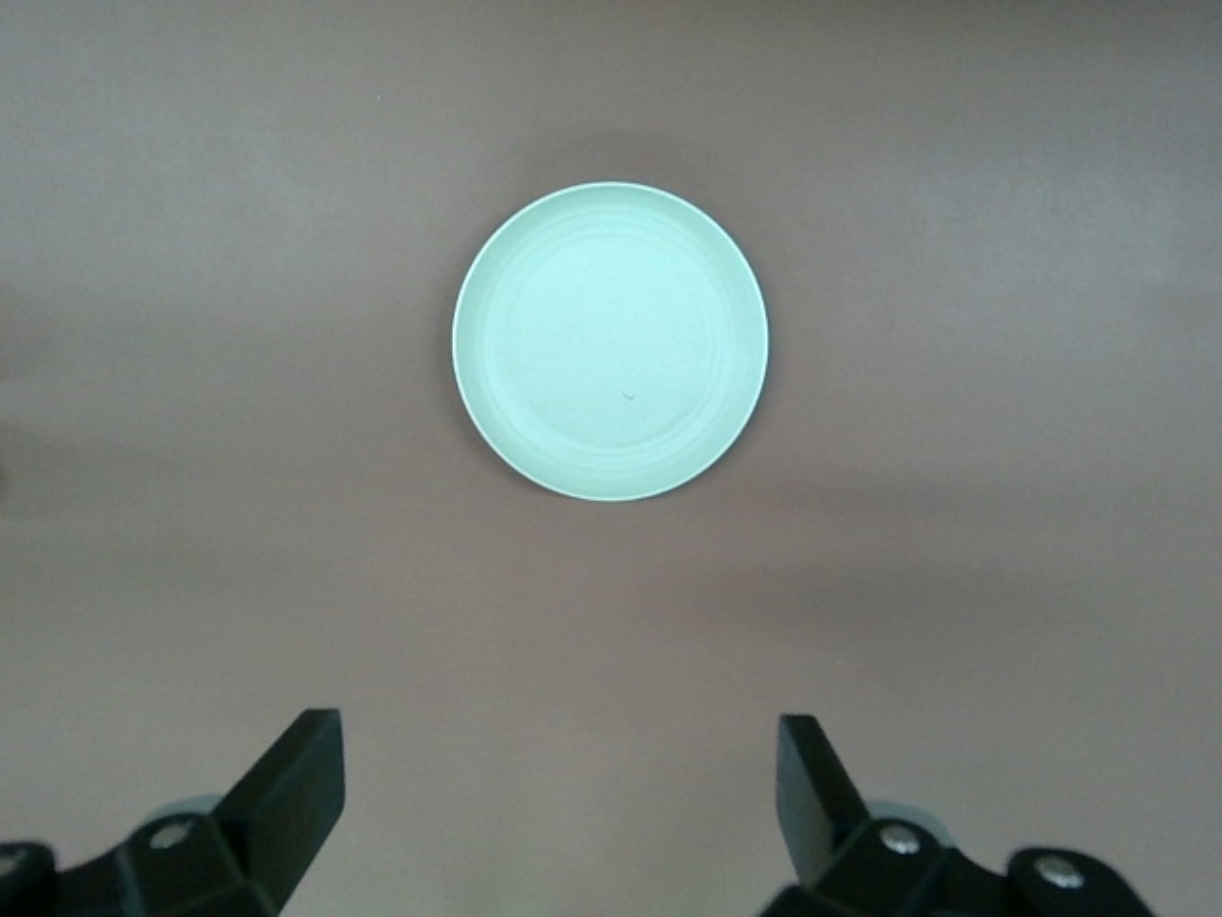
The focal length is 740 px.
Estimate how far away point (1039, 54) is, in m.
0.519
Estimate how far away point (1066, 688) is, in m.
0.602
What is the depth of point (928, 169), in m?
0.532
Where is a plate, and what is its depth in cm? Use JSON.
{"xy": [613, 323], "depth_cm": 54.4}
